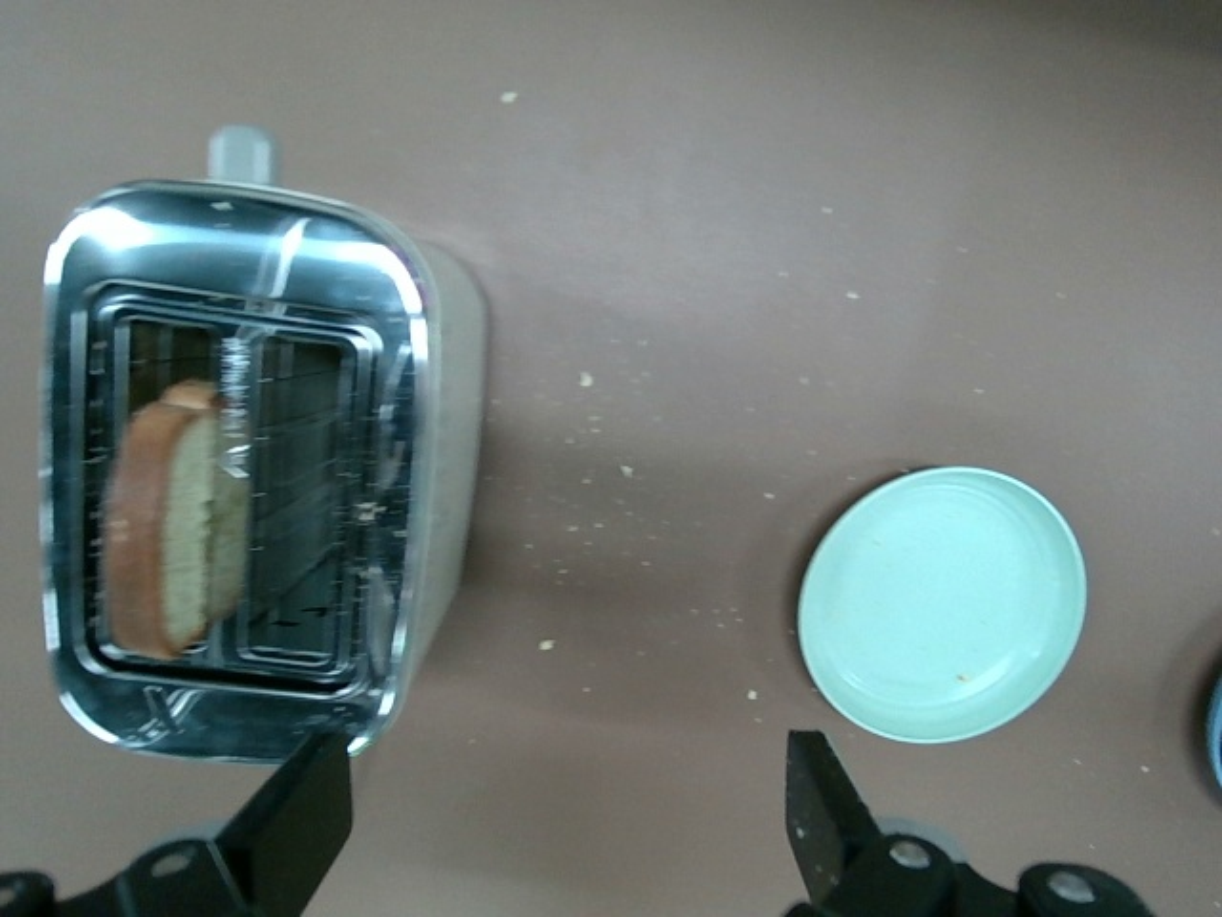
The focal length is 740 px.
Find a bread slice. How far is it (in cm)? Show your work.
Position in the image: (176, 507)
Edge pixels: (170, 658), (180, 383)
Size in pixels = √((180 - 170)² + (658 - 383)²) = 275 px
Actual size ≈ 10.7 cm
Depth = focal length × actual size / size in pixels = 740 × 10.7 / 275 = 28.8 cm
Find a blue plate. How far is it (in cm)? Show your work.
Position in the image: (944, 591)
Edge pixels: (800, 605), (1085, 605)
Size in pixels = 1085 - 800 = 285 px
Actual size ≈ 19.9 cm
Depth = focal length × actual size / size in pixels = 740 × 19.9 / 285 = 51.7 cm
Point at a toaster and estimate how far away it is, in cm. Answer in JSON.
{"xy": [333, 329], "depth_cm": 29.1}
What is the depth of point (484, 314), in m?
0.45
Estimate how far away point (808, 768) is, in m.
0.13
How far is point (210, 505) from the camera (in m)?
0.29
